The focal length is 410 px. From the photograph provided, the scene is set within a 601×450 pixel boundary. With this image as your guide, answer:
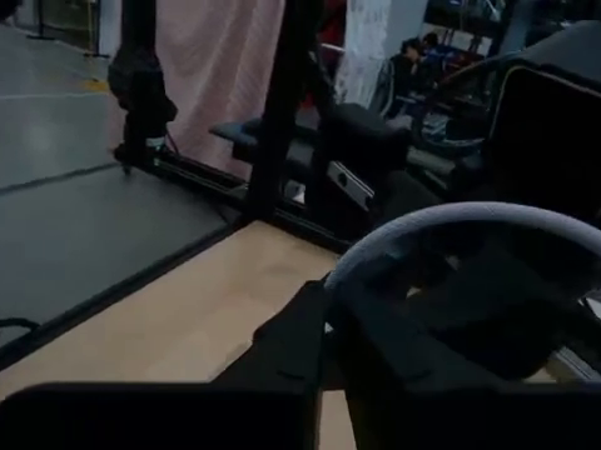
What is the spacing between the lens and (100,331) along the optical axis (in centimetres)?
32.9

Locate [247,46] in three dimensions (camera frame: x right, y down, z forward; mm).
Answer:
(-259, -862, 1945)

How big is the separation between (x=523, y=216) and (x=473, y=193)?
6.0 cm

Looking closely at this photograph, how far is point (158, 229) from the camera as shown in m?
2.039

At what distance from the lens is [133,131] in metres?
0.628

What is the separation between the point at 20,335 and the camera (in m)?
0.303

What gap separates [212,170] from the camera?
2.120 ft

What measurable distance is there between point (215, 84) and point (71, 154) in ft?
3.912

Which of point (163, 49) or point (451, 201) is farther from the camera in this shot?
point (163, 49)

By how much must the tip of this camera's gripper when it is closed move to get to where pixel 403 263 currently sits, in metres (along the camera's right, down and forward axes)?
(0.023, -0.008, 0.012)

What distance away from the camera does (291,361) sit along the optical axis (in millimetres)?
62

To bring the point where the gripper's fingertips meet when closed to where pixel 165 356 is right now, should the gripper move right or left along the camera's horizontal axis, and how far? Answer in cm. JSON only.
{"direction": "left", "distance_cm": 11.7}

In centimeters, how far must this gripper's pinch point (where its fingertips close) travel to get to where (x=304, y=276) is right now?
36.9

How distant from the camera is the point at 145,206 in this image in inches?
87.01

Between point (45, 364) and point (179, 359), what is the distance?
9.6cm

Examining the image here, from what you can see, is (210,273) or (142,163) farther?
(142,163)

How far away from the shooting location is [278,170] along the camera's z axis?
0.549 meters

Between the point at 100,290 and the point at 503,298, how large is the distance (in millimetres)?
365

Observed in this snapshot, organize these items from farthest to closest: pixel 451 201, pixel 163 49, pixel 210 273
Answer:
pixel 163 49 → pixel 210 273 → pixel 451 201

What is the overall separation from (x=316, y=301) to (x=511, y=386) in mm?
54

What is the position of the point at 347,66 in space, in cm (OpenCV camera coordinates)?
(23.4, -79.5, 203.7)

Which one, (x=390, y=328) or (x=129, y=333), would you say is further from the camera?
(x=129, y=333)

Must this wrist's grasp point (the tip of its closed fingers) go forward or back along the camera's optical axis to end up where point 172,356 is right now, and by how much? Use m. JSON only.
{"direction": "forward", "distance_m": 0.215}

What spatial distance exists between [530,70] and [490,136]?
26 mm

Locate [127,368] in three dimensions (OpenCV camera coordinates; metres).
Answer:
(-0.133, 0.110, 0.303)

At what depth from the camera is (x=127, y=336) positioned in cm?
33.0

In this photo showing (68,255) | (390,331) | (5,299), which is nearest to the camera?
(390,331)
